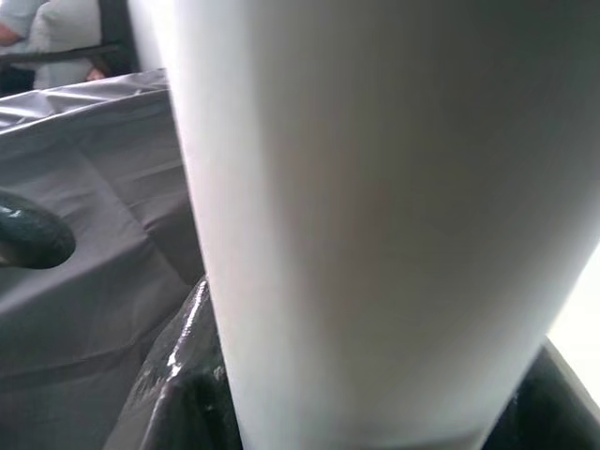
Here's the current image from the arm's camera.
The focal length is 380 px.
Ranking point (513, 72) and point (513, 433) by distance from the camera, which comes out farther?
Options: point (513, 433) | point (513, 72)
point (513, 433)
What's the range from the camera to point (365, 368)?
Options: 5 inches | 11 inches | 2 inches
2 inches
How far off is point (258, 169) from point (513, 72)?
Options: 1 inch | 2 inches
1 inch
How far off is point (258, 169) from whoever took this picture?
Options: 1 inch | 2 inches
2 inches
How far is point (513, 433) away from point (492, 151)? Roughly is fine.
2 inches
